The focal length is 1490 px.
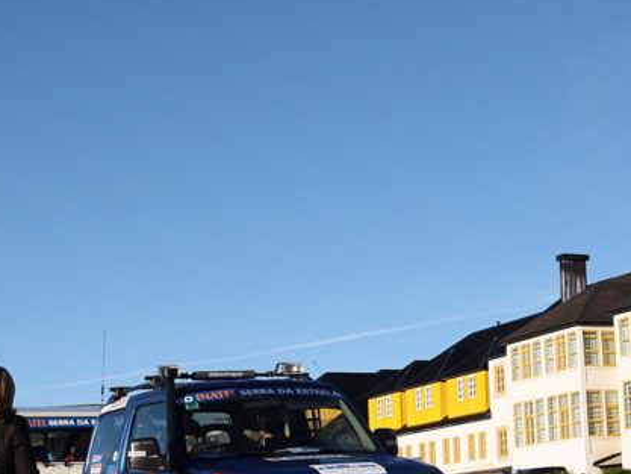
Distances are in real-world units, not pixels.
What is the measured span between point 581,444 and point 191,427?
2525 inches

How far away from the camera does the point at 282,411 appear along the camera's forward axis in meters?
12.0

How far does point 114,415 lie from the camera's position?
1320cm

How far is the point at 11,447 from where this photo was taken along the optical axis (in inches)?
369

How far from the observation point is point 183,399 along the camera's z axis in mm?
11892

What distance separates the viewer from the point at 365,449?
11903mm

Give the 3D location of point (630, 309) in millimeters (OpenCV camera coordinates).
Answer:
(15472, 3571, 72623)

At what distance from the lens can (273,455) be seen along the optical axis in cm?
1155

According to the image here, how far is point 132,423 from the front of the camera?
1257cm

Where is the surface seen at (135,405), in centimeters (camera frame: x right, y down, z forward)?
(-150, 141, 1261)

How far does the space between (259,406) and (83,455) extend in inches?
240

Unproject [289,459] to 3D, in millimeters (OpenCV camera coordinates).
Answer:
(-191, 1669, 11207)

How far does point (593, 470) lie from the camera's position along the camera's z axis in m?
72.9

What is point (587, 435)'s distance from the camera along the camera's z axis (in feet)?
241
